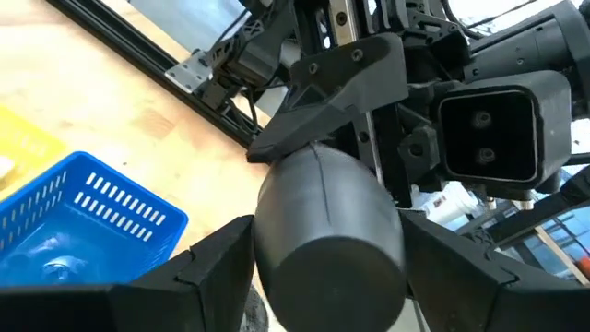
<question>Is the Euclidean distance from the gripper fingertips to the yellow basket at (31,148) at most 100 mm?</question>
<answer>no</answer>
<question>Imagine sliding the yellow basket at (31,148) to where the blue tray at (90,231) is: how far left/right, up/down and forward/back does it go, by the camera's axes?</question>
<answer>right 33 mm, down 74 mm and forward 23 mm</answer>
